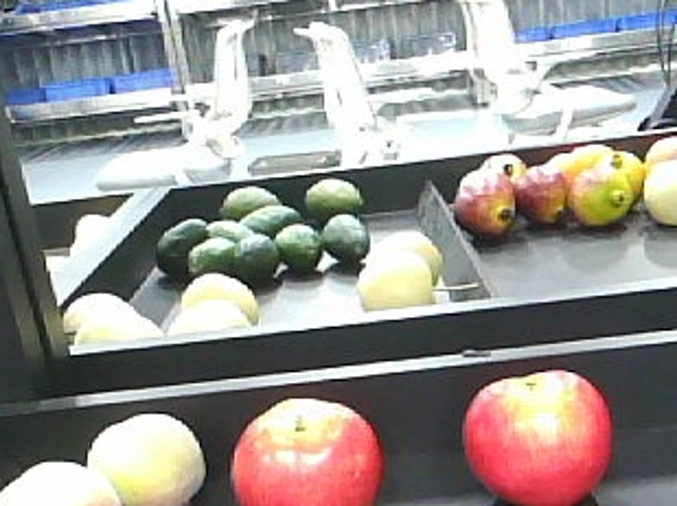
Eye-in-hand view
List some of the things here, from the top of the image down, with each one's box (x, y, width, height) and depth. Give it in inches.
- dark red apple: [515, 164, 52, 62]; 54.8 in
- dark red apple: [454, 169, 61, 70]; 53.7 in

